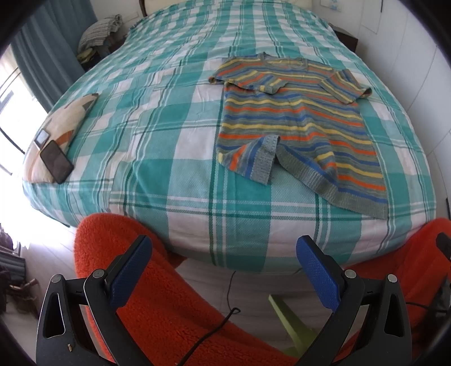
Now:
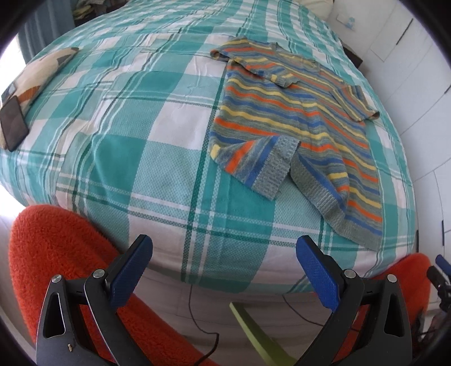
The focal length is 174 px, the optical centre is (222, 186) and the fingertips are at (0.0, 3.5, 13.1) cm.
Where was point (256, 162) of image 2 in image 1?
[248, 159]
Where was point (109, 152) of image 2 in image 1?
[147, 171]
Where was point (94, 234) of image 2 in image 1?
[135, 231]
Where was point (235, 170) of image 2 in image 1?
[236, 168]
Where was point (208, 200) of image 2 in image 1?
[221, 192]
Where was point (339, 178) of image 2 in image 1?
[325, 157]
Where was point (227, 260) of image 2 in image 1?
[242, 236]
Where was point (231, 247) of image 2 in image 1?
[242, 224]
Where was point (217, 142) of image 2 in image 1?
[221, 151]
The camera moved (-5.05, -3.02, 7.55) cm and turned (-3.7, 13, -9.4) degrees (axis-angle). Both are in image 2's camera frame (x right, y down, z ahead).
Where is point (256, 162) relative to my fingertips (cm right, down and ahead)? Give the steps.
Match in image 1: (248, 159)
Lens distortion: small
Corrected for the turn = (248, 159) rotated by (3.7, -13, 9.4) degrees = (214, 149)
Disparity in x = 214 - 256 = -42 px
Pixels from centre = 214 - 222 = -8 px
Depth = (focal length × move right - pixels from centre × move ahead) / disparity = (174 × (-5.05) - (-8) × 7.55) / (-42) = (-878.7 - (-60.4)) / (-42) = -818.3 / (-42) = 19.5 cm
Right of the camera = (x - centre x) × depth / focal length = (256 - 222) × 19.5 / 174 = 3.8 cm
Down from the camera = (y - centre y) × depth / focal length = (162 - 186) × 19.5 / 174 = -2.7 cm
From the fingertips = (right, down, depth) - fingertips = (3.8, -2.7, 19.5) - (0.0, 3.5, 13.1) = (3.8, -6.2, 6.4) cm
Between the fingers? no
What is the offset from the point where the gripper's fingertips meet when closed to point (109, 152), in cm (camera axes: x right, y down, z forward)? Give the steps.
Match in image 1: (147, 171)
Lens distortion: too large to triangulate
Estimated depth ≈ 19.6 cm
Right of the camera ≈ -15.3 cm
Down from the camera ≈ -4.6 cm
From the fingertips = (right, down, depth) - fingertips = (-15.3, -4.6, 19.6) - (0.0, 3.5, 13.1) = (-15.3, -8.1, 6.5) cm
Between the fingers? no
